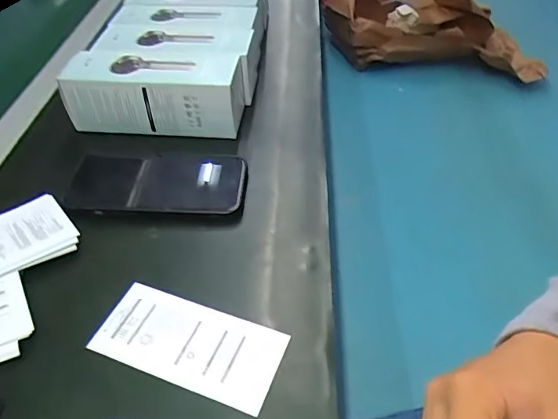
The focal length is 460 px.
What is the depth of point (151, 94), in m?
0.431
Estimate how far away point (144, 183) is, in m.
0.388
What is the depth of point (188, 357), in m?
0.297
